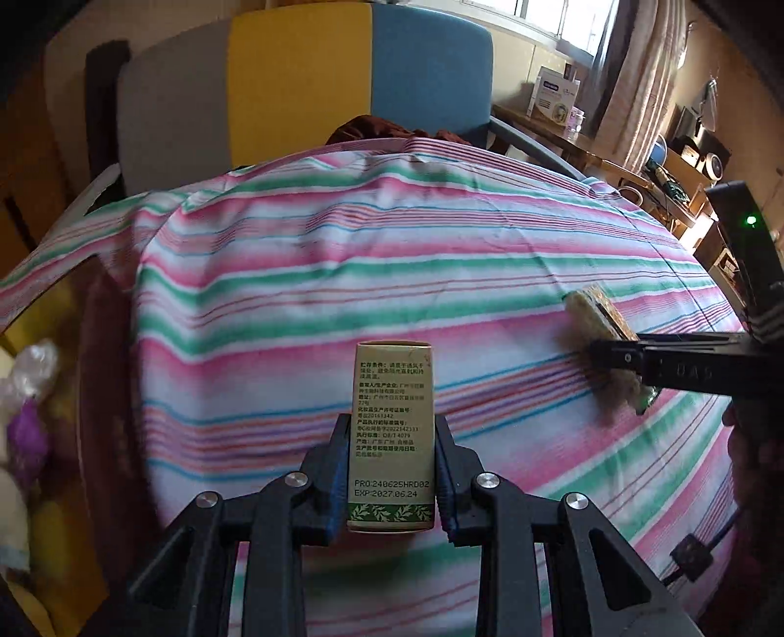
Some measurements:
Question: the small pale green cardboard box, width
(A) 0.7 inches
(B) 1.1 inches
(C) 1.7 inches
Answer: B

Question: Which of the small pale green cardboard box and the striped cloth is at the front, depth-wise?
(A) the striped cloth
(B) the small pale green cardboard box
Answer: B

Question: what is distance between the small pale green cardboard box at column 392, row 435 and the striped cloth at column 342, row 274
(A) 5.2 inches
(B) 9.3 inches
Answer: A

